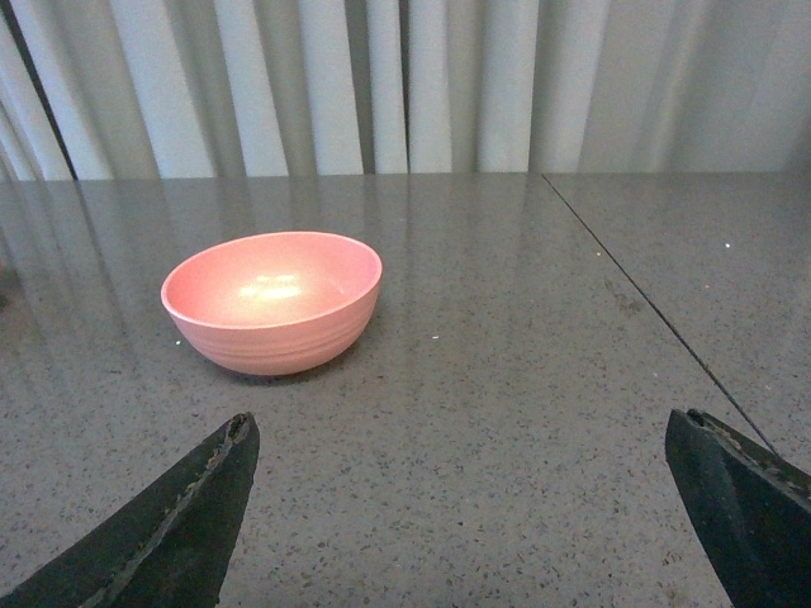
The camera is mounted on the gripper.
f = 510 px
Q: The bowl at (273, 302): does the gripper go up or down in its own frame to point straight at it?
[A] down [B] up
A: [A] down
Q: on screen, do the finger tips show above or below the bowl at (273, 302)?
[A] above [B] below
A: [B] below
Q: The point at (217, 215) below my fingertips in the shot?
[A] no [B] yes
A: [A] no
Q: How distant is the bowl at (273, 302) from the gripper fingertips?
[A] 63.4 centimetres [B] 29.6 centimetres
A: [B] 29.6 centimetres
